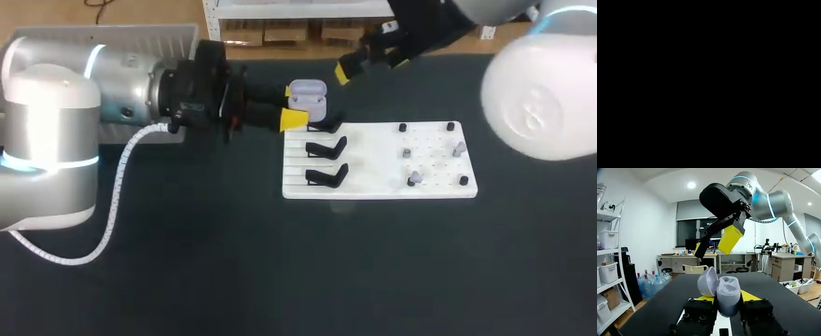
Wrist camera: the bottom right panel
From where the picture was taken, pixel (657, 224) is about 2.39 metres away.
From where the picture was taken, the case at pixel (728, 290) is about 0.09 metres away.
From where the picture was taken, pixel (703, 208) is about 2.90 metres away.
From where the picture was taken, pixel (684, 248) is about 2.99 metres away.
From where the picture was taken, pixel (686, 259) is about 2.84 metres away.
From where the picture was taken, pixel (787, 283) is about 1.23 metres away.
